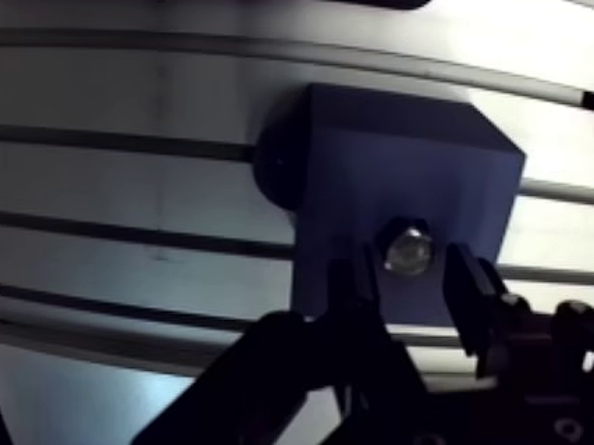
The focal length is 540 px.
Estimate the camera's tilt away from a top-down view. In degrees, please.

27

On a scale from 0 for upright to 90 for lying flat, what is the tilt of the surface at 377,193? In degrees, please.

84

